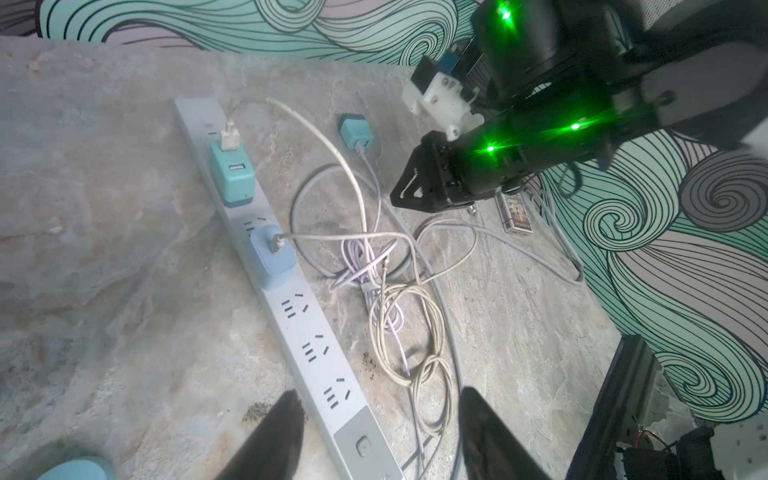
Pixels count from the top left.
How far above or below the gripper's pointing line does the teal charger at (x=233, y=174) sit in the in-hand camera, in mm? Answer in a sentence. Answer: Offset is 35 mm up.
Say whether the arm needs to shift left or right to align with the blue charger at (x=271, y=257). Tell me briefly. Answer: Left, as far as I can tell.
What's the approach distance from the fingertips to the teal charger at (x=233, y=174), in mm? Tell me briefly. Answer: Still 167 mm.
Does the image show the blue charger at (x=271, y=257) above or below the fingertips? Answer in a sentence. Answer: In the image, the blue charger at (x=271, y=257) is above the fingertips.
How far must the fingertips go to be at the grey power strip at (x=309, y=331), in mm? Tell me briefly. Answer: 173 mm in a straight line.
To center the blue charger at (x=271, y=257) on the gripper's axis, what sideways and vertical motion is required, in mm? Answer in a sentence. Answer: In the tool frame, pointing the fingers straight at the blue charger at (x=271, y=257) calls for a shift of 90 mm left and 23 mm down.
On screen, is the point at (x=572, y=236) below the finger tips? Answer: No.
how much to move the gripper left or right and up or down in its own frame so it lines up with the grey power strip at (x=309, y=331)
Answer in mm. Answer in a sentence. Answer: It's 65 mm left and 95 mm down in the gripper's frame.
